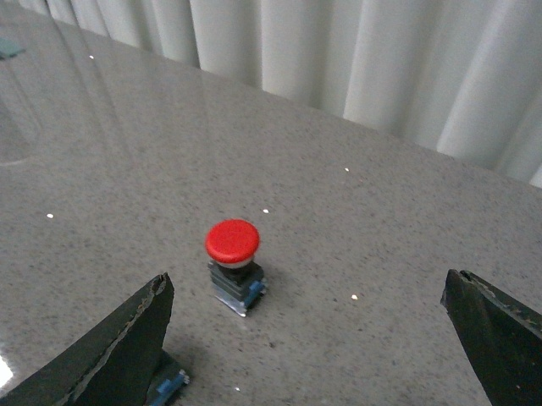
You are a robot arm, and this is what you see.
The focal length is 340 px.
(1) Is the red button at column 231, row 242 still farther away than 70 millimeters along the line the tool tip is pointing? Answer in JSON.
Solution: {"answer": true}
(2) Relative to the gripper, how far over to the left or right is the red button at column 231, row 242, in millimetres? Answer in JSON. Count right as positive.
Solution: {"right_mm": -35}
